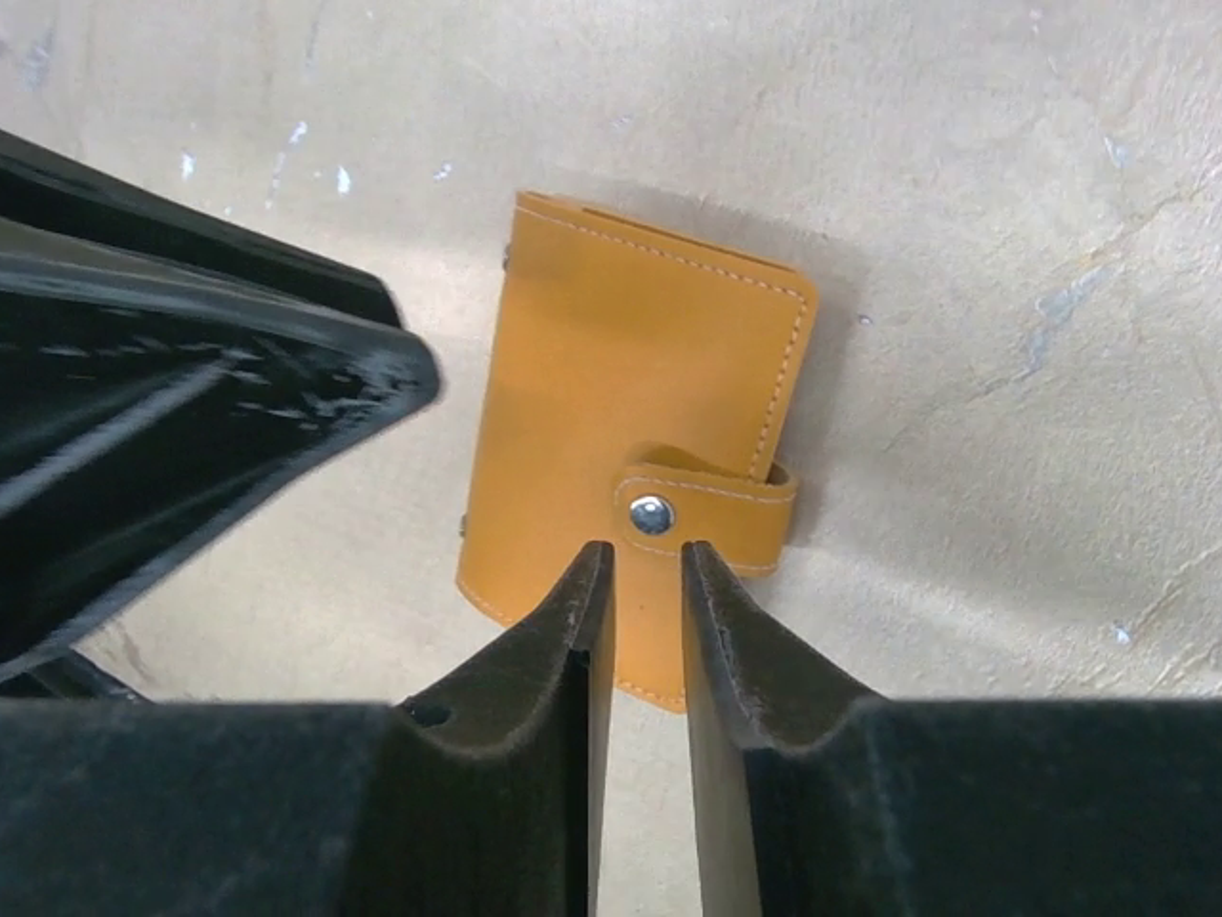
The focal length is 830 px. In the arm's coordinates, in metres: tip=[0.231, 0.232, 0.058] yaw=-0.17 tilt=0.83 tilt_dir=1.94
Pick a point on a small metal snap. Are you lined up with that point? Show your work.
Small metal snap: pixel (648, 511)
Where the gripper would land, going straight down: (708, 524)
Error right in the image ≈ -0.013 m
Error up in the image ≈ 0.002 m
Image right, in the arm's axes = (cos(yaw), sin(yaw)) = (cos(-0.17), sin(-0.17)) = (0.986, -0.169)
Image up, in the arm's axes = (-sin(yaw), cos(yaw)) = (0.169, 0.986)
Move = error right × image right + error up × image up = -0.013 × (0.986, -0.169) + 0.002 × (0.169, 0.986) = (-0.012, 0.004) m
Goal = tip + move = (0.231, 0.232) + (-0.012, 0.004) = (0.219, 0.236) m
Distance to move = √((-0.012)² + 0.004²) = 0.013 m
Lined up (within 0.02 m)? 0.013 < 0.02, so yes
